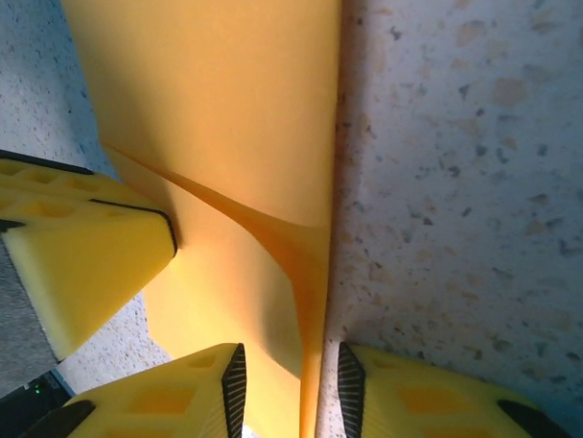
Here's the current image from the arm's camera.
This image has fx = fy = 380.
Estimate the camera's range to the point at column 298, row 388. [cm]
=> Approximately 10.7 cm.
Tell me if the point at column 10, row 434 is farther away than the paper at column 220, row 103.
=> Yes
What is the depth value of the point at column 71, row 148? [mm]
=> Maybe 171 mm.
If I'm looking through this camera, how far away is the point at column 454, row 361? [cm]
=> Close to 7.3 cm.
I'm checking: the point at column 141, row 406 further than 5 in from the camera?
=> No
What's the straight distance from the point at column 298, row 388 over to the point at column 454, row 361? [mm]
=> It's about 49 mm.
